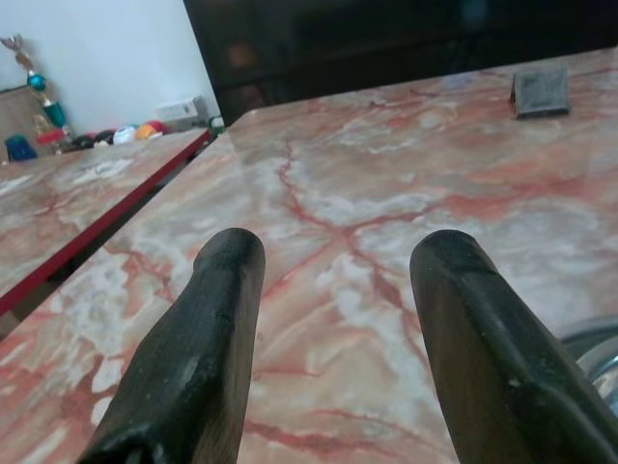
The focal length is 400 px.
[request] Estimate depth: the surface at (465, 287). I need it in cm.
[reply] That's 7.7 cm.
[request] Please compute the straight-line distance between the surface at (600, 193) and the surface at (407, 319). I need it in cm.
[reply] They're about 21.6 cm apart.
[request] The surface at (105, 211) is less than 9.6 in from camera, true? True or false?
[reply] False
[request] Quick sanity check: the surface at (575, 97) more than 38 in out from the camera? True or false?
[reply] False
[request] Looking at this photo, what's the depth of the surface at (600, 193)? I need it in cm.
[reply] The camera is 32.7 cm from the surface at (600, 193).
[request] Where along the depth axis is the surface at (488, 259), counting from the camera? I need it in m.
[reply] Its depth is about 0.089 m.
